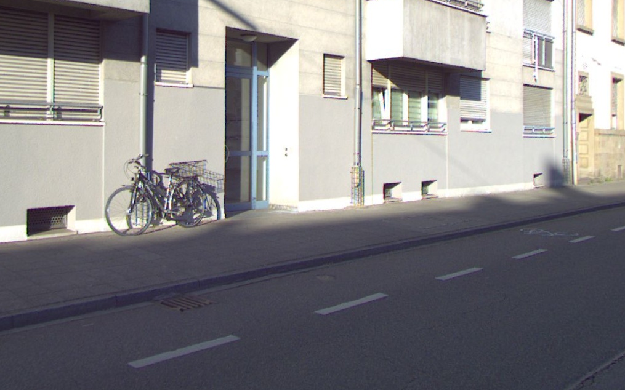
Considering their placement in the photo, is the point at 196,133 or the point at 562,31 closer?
the point at 196,133

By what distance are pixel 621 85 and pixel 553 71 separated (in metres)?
7.40

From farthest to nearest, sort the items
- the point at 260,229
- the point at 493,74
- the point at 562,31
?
1. the point at 562,31
2. the point at 493,74
3. the point at 260,229

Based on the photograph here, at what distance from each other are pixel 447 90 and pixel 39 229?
1080 centimetres

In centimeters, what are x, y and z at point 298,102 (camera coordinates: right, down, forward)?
(-27, -168, 1153)

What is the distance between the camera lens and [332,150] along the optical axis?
12.3 metres

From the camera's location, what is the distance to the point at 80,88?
821cm

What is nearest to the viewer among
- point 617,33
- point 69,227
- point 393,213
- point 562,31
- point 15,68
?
point 15,68

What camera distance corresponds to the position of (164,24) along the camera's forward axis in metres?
9.05

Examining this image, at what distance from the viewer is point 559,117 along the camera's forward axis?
20.7m

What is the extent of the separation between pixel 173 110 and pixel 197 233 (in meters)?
2.00

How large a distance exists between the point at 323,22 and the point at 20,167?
21.8ft

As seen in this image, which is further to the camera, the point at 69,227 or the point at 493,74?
the point at 493,74

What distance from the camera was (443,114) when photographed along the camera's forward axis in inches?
620

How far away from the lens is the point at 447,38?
45.0ft

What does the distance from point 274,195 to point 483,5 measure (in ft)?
22.9

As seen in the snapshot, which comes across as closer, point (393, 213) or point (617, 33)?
point (393, 213)

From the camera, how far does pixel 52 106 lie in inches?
309

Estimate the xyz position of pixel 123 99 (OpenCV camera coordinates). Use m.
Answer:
(-2.76, -1.34, 8.59)

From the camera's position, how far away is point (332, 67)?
12340 mm

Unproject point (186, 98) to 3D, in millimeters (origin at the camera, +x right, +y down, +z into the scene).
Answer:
(-2000, -1478, 9490)

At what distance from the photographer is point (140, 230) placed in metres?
8.41

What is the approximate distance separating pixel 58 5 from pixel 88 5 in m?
0.57
